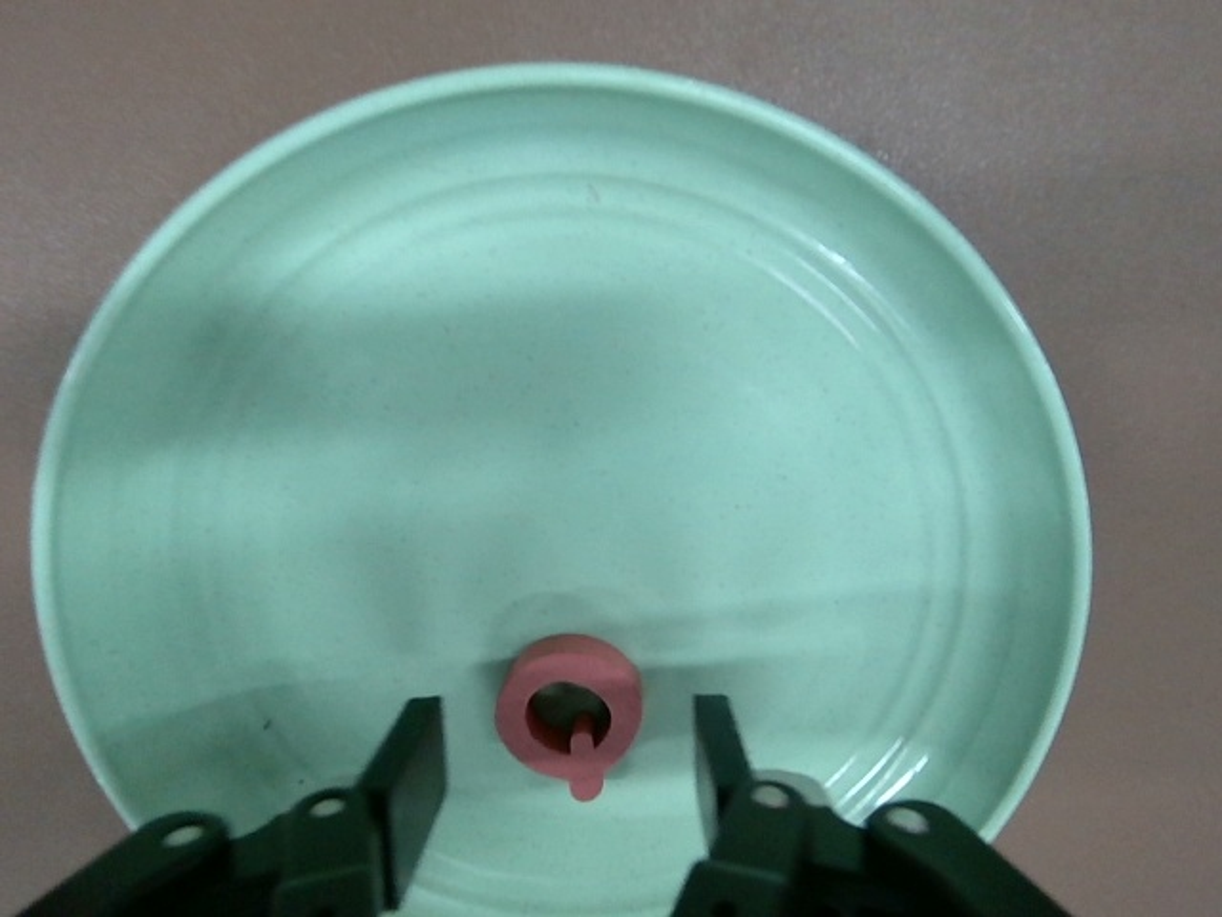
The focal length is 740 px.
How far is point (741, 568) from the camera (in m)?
0.160
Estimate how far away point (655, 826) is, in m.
0.173
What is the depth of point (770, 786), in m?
0.115
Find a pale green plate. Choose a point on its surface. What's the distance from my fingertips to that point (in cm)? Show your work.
Where the fingertips would meet: pixel (566, 730), depth ≈ 16.4 cm
Pale green plate: pixel (575, 344), depth ≈ 14.8 cm
Ahead = object depth - fingertip depth = 14.8 - 16.4 = -1.6 cm
Right of the fingertips ≈ 0.3 cm
Down from the fingertips ≈ -8.3 cm
Total distance = √(ahead² + right² + down²) = √((-1.6)² + 0.3² + (-8.3)²) = 8.5 cm
